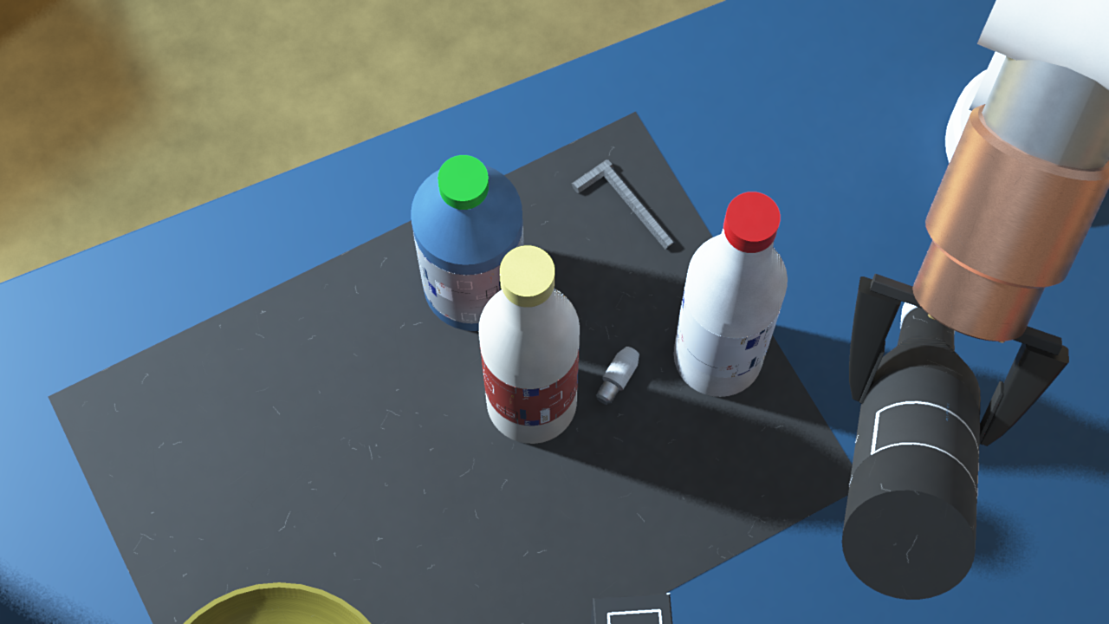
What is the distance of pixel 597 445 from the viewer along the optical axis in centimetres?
122.1

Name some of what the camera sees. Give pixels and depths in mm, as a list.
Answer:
- hex key (628, 198): 1275 mm

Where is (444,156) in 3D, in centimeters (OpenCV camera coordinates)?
(-7.7, -10.9, 129.5)

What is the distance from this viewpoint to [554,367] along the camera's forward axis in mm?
1092

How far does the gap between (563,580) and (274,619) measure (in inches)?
7.27

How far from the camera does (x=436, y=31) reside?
87.79 inches

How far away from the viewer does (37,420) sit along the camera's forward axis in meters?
1.227

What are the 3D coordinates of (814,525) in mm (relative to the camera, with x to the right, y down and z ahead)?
(169, 139, 1203)

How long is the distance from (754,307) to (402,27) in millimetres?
1226

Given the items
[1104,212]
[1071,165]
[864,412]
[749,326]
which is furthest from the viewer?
[1104,212]

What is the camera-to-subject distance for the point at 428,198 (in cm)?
113.3

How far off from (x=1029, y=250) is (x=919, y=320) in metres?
0.160

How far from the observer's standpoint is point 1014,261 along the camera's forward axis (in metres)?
0.857

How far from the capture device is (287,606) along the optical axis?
1.161 metres

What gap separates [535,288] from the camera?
1012 millimetres

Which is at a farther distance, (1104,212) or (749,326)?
(1104,212)

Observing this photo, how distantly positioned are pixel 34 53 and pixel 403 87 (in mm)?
445
